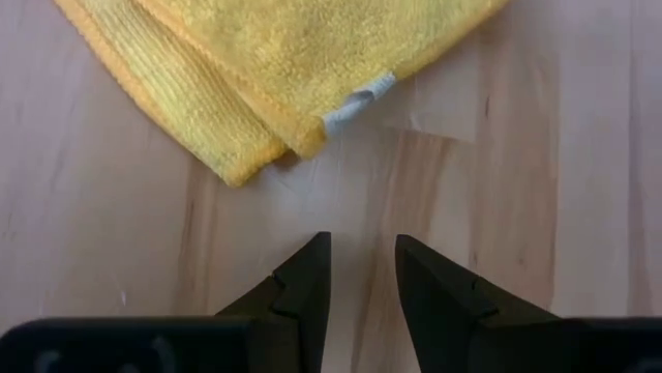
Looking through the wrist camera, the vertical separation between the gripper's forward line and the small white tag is 4.5 centimeters up.
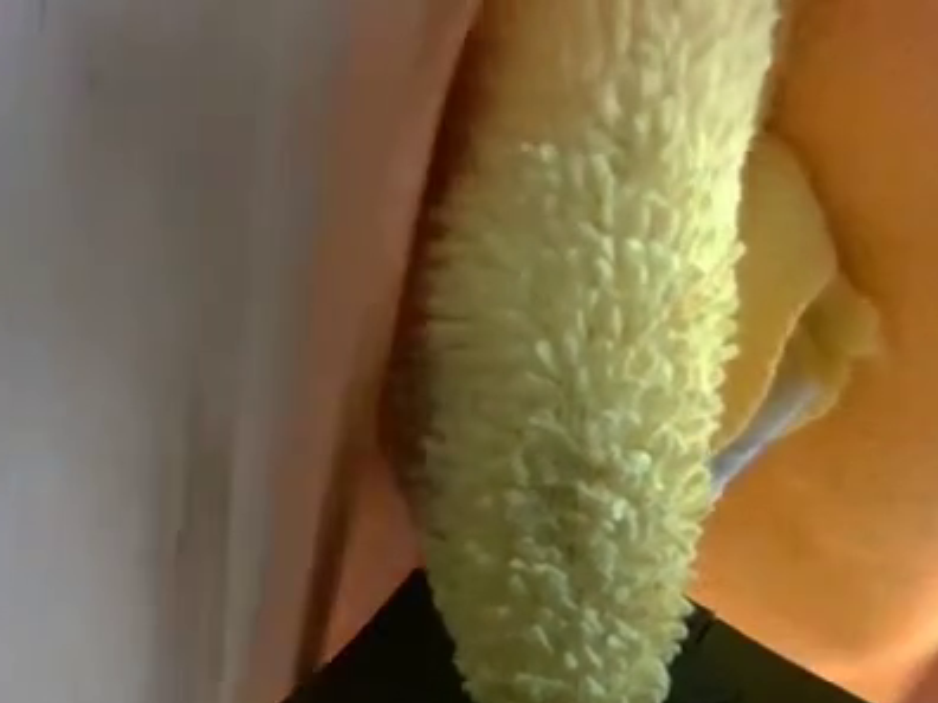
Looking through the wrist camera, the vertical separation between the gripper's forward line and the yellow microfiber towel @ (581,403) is 3.4 centimeters up.
